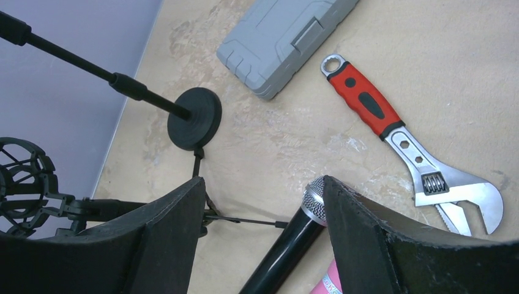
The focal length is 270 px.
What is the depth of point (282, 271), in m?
0.29
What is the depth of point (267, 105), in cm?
38.8
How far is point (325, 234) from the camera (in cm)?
30.6
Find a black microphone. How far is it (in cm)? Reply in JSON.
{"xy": [294, 236], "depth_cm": 28.6}
